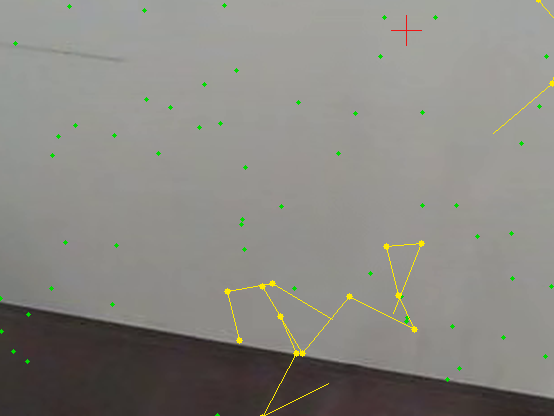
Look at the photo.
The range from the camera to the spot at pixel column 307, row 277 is 733mm.
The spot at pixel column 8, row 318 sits 302mm from the camera.
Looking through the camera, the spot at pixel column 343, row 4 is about 579mm away.
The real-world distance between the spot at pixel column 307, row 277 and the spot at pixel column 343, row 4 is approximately 281mm.
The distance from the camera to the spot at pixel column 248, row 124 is 651mm.
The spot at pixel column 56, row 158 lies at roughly 704mm from the camera.
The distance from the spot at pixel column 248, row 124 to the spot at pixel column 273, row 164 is 45mm.
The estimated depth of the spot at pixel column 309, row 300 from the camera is 752mm.
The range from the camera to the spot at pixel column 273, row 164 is 668mm.
